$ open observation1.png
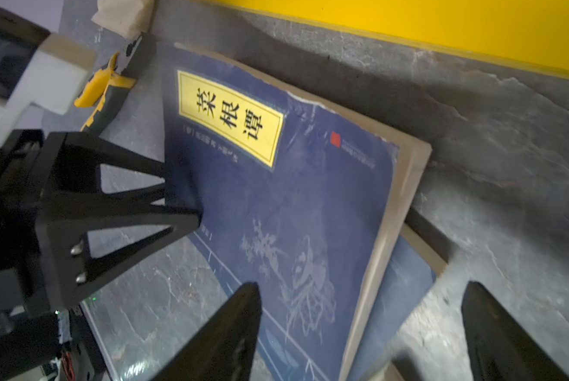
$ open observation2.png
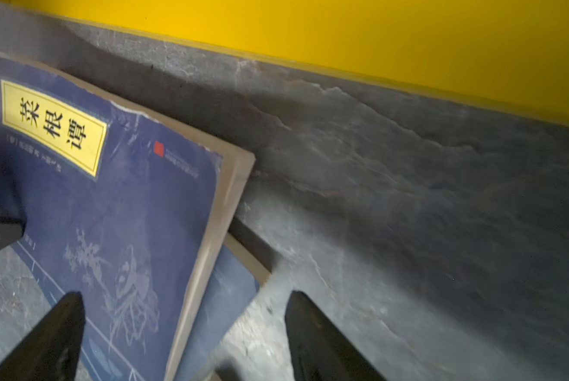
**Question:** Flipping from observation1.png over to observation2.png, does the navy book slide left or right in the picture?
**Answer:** left

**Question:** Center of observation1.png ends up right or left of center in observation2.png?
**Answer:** left

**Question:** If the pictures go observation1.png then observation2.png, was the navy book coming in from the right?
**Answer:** yes

